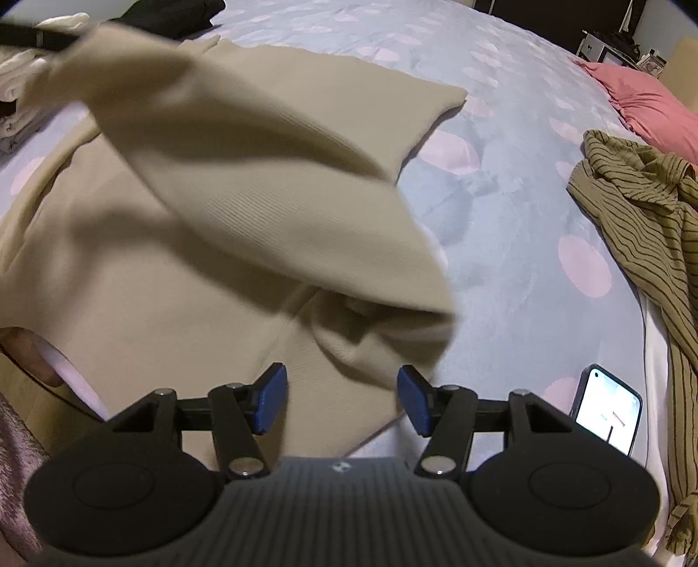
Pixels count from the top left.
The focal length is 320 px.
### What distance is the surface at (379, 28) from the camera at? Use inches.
about 21 in

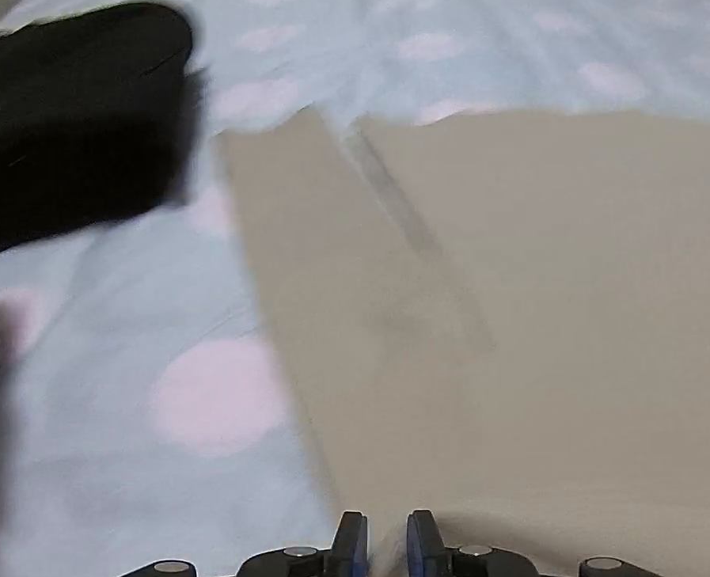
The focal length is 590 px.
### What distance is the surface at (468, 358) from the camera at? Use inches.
about 12 in

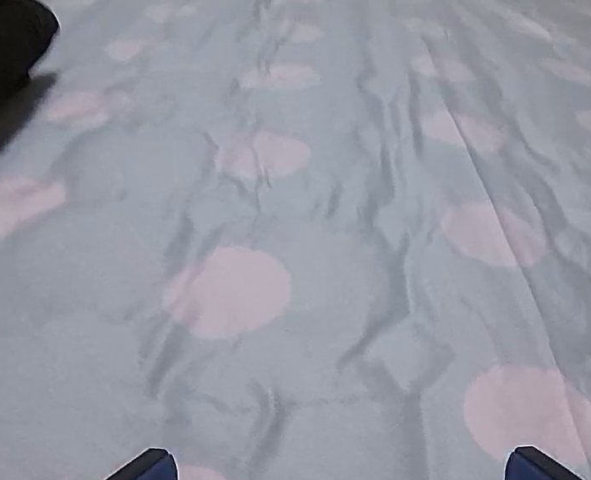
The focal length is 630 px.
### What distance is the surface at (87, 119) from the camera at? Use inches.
about 21 in

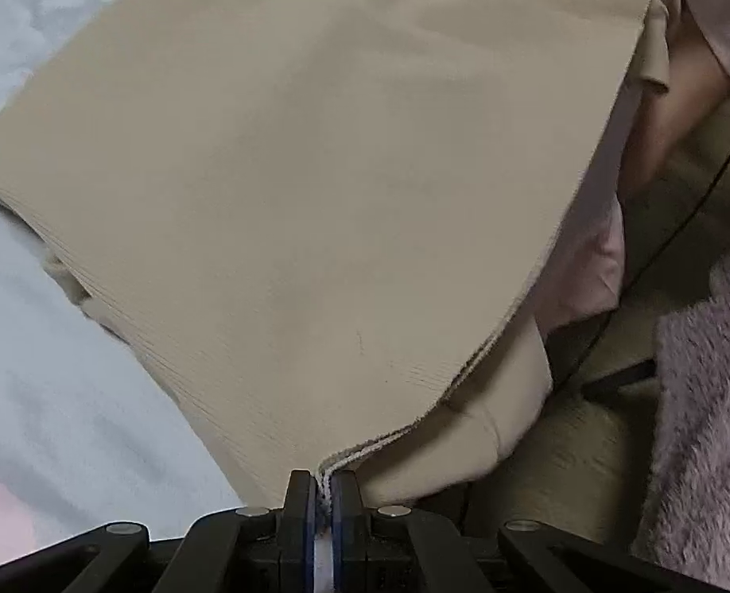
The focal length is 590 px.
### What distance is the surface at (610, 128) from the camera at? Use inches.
about 12 in

